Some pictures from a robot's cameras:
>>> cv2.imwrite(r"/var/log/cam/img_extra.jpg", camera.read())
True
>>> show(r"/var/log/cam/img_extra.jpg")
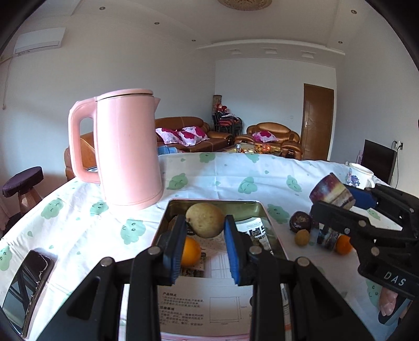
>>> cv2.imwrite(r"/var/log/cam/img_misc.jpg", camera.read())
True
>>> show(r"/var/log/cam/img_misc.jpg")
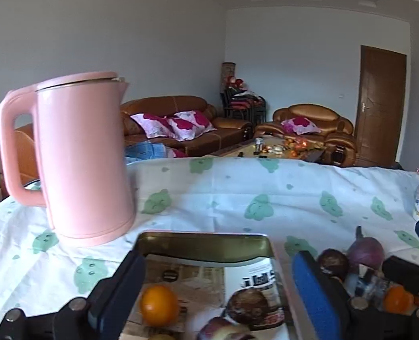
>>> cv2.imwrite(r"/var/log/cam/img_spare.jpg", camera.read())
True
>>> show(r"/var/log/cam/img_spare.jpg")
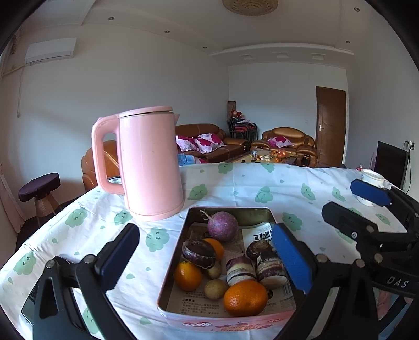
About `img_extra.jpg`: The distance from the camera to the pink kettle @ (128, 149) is 26.0 cm.
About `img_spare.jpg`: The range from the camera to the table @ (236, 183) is 43.3 cm.
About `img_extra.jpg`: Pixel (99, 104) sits 21.4 cm from the camera.
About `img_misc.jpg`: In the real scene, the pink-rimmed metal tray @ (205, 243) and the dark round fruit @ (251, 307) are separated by 9.9 cm, point to point.
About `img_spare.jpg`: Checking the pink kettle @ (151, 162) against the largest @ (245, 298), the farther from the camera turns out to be the pink kettle.
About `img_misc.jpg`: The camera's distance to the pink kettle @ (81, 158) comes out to 27.8 cm.
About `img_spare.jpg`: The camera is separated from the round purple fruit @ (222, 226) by 23.7 cm.
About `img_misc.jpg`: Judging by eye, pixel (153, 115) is 266.8 cm from the camera.
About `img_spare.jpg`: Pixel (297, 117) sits 347.2 cm from the camera.
